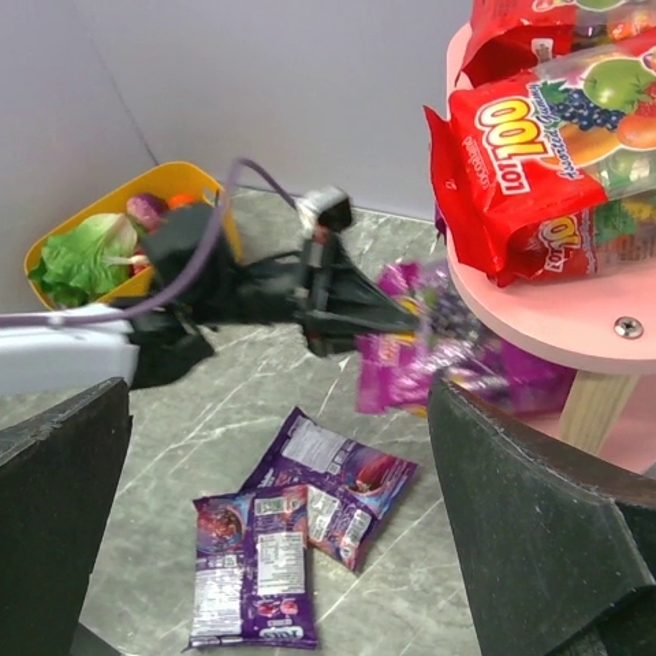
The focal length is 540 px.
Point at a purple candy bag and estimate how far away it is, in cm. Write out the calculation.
Pixel: (253, 600)
Edge pixels: (196, 567), (305, 567)
Span in the image = 305 - 196 = 109 px
True span ≈ 11.9 cm
Distance = focal length * true span / span in the image = 540 * 11.9 / 109 = 59.0 cm
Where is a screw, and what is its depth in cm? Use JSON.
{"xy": [627, 327], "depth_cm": 27.1}
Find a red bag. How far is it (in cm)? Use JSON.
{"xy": [576, 167], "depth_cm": 27.8}
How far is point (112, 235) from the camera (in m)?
0.79
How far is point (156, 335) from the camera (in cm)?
45.1
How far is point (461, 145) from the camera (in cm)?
32.1
